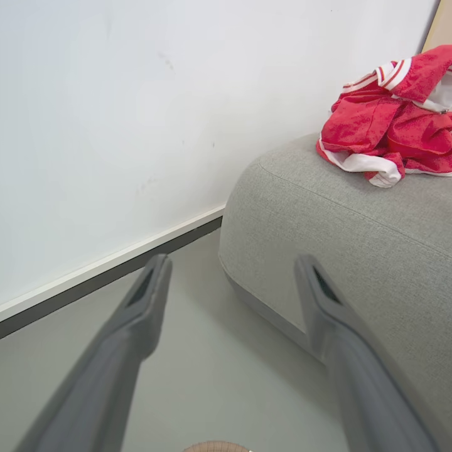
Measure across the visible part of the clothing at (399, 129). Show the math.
True size ≈ 15.1 cm
Edges: (388, 63), (407, 173)
Size in pixels = √((407 − 388)² + (173 − 63)²) = 112 px
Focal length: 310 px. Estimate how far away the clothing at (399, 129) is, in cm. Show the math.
Depth = focal length × true size / size in pixels = 310 × 15.1 / 112 = 41.8 cm
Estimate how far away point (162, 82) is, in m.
0.552
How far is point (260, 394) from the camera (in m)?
0.526
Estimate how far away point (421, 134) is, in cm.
41.0
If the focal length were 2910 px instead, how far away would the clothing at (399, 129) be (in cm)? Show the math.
Depth = focal length × true size / size in pixels = 2910 × 15.1 / 112 = 392.3 cm
